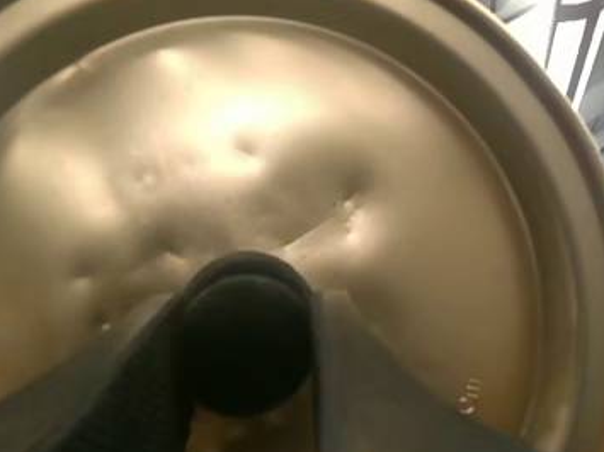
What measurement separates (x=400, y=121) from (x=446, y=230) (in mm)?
27

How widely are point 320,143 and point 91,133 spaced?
0.164 feet

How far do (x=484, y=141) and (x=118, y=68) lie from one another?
84 millimetres

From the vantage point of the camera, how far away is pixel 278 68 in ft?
0.49

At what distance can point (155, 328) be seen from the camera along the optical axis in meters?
0.11

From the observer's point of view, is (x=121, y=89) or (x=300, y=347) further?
(x=121, y=89)

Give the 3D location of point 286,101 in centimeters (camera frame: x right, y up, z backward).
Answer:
(-0.3, 2.8, -14.8)

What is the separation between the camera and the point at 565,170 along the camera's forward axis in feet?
0.47

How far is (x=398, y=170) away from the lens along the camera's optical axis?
148 mm

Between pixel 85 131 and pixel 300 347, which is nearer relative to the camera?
pixel 300 347

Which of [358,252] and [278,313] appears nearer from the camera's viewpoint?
[278,313]

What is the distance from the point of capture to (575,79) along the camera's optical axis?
3245 mm

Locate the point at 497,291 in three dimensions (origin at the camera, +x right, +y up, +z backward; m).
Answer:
(0.044, -0.015, -0.149)

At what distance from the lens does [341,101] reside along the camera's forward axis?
0.15 meters

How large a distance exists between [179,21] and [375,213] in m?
0.06

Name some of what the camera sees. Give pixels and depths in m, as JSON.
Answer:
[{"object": "lid", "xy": [288, 145], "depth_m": 0.146}]

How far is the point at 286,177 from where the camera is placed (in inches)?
5.75

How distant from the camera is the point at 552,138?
145mm
